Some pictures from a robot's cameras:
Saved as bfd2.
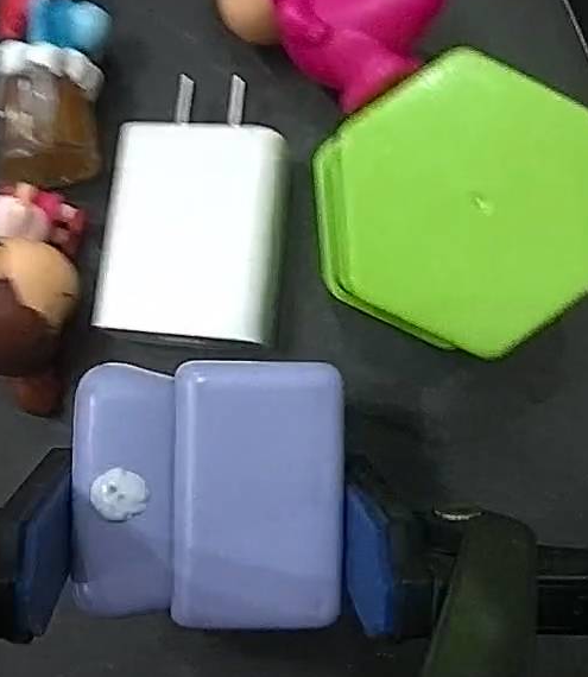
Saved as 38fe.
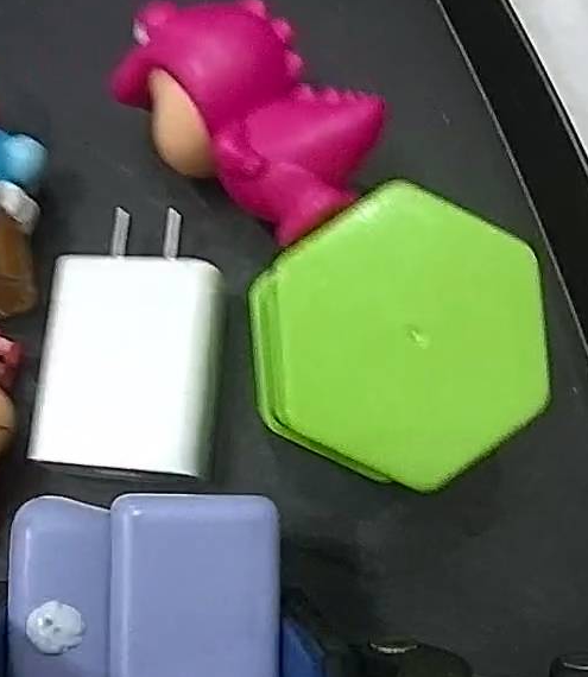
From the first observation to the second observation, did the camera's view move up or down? up
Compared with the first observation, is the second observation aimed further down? no
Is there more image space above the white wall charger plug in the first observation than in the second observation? no
